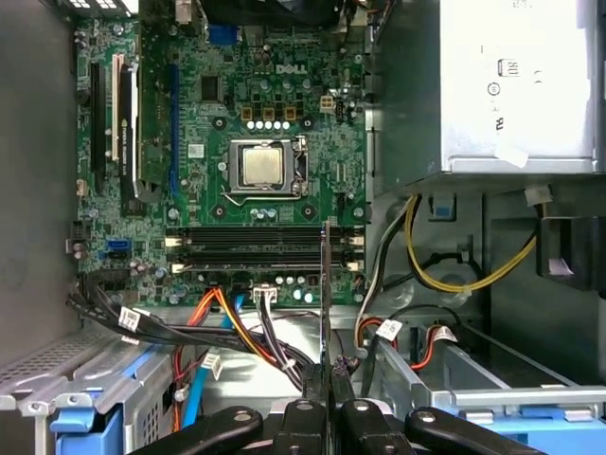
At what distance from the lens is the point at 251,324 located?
0.322 metres

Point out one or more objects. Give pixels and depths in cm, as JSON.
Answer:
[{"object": "motherboard", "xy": [198, 123], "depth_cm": 31.7}, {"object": "CPU socket", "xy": [267, 166], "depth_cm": 31.3}]

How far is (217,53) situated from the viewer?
0.317 metres

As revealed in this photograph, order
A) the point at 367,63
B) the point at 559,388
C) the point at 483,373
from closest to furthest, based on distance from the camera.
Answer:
the point at 559,388, the point at 483,373, the point at 367,63

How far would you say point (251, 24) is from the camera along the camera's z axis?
26.7 centimetres

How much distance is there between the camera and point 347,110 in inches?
12.60

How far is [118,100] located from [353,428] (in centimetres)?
24.7

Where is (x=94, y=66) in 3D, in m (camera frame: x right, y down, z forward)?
(-0.171, -0.136, 0.306)

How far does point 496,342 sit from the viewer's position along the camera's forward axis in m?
0.272

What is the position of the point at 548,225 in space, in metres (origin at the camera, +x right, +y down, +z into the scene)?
(0.124, -0.004, 0.187)

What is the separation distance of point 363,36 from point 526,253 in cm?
21.5

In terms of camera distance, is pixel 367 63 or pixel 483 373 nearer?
pixel 483 373

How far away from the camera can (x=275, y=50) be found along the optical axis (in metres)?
0.319

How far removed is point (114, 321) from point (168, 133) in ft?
0.479

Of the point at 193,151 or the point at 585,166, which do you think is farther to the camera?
the point at 193,151

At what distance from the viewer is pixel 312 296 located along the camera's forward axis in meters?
0.318

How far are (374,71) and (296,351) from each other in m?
0.242

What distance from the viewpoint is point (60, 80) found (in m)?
0.296
